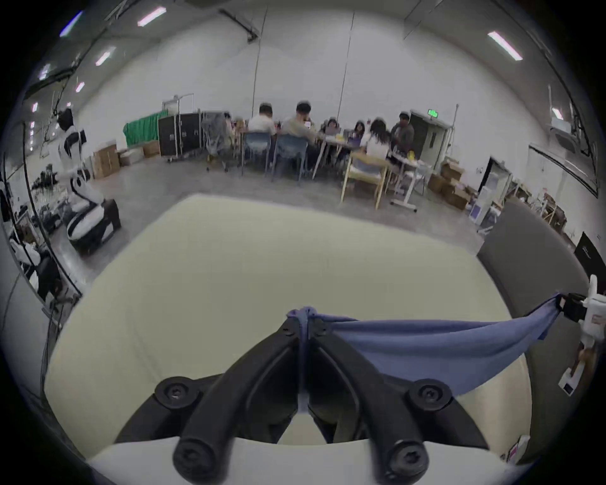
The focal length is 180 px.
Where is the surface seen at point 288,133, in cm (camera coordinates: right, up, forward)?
(-20.6, 151.3, 217.9)

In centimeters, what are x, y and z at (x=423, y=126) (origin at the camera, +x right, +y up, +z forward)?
(390.4, 380.3, 417.6)

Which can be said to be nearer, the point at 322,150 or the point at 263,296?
the point at 263,296

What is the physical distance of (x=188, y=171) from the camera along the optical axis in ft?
9.664

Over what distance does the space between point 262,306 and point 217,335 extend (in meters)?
0.150

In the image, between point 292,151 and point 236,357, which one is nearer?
point 236,357

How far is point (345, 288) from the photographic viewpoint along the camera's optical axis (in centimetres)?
56.9

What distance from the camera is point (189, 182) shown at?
248.9 cm

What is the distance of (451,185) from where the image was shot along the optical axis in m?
3.689

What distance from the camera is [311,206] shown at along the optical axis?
2181 mm

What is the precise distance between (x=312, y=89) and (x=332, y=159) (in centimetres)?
245.0

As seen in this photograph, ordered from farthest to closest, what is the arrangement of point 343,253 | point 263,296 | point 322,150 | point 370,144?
point 322,150, point 370,144, point 343,253, point 263,296

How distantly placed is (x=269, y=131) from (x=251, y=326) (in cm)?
280.9

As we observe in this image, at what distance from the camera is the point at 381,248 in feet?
2.564

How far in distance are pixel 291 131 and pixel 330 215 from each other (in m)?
1.832

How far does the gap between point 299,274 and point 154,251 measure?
23.70 inches

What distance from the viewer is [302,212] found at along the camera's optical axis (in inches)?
37.36

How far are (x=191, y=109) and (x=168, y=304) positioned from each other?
23.654ft

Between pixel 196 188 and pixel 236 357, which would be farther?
pixel 196 188

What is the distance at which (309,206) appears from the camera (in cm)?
215.5

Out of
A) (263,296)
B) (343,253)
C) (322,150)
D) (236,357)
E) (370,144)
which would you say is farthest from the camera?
(322,150)

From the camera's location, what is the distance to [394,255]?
0.746 m

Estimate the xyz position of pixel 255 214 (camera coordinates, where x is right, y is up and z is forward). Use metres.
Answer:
(-0.239, 0.144, 0.878)
